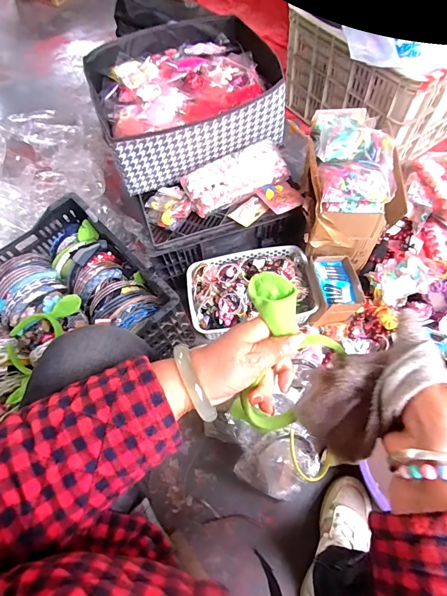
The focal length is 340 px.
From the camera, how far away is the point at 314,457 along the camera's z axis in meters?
0.676

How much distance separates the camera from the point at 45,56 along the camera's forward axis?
1596 millimetres

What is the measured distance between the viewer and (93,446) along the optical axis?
0.268 m

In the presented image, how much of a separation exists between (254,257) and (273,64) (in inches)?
16.85

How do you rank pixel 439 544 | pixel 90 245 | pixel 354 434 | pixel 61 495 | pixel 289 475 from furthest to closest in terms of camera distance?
pixel 90 245 > pixel 289 475 > pixel 354 434 > pixel 61 495 > pixel 439 544

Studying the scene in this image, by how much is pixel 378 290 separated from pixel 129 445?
71.8 cm

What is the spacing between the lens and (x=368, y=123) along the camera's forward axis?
76.7 cm

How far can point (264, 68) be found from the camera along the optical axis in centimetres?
76.9

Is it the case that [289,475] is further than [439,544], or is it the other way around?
[289,475]

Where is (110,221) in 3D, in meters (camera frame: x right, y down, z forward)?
(-0.334, -0.226, 1.004)

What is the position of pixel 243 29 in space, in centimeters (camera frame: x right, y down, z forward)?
(5.0, -66.0, 83.5)

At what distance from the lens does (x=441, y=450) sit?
0.840 ft

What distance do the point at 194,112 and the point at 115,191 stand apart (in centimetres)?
44.6

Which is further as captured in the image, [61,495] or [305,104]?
[305,104]

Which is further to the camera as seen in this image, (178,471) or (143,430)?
(178,471)

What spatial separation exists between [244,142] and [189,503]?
80.5 cm

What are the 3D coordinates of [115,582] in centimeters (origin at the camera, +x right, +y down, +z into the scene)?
(-6.7, 17.6, 21.1)

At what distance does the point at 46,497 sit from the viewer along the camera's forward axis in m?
0.256

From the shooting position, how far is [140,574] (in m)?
0.232

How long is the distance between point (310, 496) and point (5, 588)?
2.048ft

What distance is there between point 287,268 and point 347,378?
0.544m

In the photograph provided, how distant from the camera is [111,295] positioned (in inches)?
28.96

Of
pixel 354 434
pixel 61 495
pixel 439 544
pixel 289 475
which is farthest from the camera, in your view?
pixel 289 475
